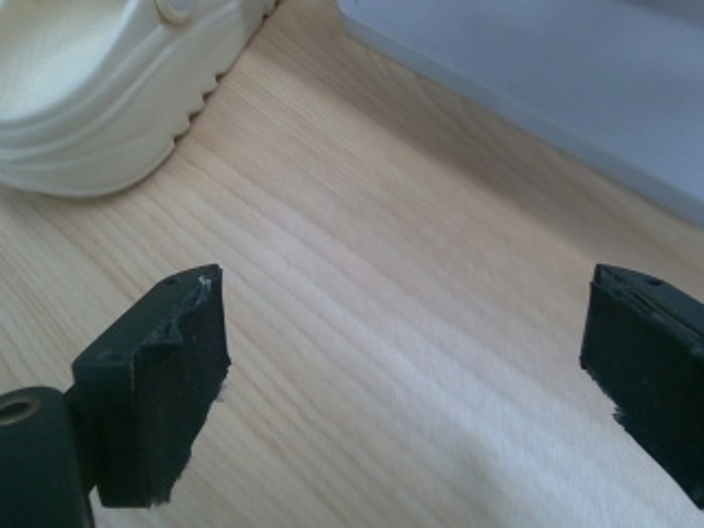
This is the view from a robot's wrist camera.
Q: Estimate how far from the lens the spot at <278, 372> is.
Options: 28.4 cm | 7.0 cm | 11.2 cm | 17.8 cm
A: 17.8 cm
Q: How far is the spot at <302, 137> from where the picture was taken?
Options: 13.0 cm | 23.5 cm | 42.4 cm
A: 23.5 cm
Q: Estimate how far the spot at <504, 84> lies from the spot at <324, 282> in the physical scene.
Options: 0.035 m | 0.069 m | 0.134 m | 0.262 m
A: 0.134 m
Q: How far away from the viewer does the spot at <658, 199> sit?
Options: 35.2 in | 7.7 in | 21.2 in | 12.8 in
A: 7.7 in
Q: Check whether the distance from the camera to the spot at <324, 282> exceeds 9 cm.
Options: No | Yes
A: Yes
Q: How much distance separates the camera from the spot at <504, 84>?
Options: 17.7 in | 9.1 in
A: 9.1 in
